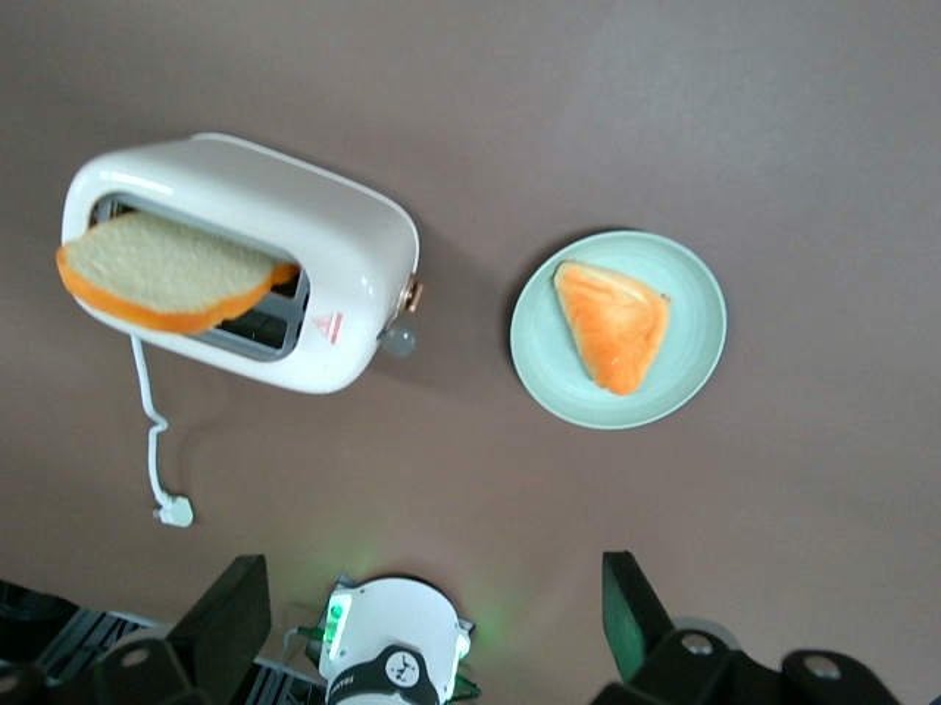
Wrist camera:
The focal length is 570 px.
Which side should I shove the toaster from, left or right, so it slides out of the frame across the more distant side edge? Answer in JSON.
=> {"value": "left"}
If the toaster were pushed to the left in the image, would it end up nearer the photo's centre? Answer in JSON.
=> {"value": "no"}
